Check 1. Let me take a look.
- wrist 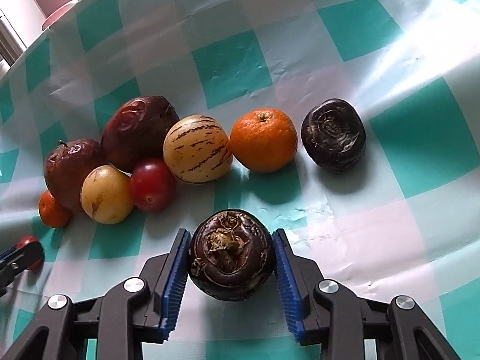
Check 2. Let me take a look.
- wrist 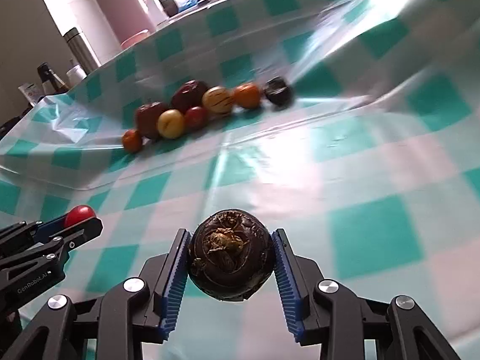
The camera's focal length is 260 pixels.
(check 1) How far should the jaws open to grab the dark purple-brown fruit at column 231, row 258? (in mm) around 39 mm
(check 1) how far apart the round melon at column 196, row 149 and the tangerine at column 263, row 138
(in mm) around 39 mm
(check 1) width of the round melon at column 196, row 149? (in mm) around 42 mm
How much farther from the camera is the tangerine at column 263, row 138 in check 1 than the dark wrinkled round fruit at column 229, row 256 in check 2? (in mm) 44 mm
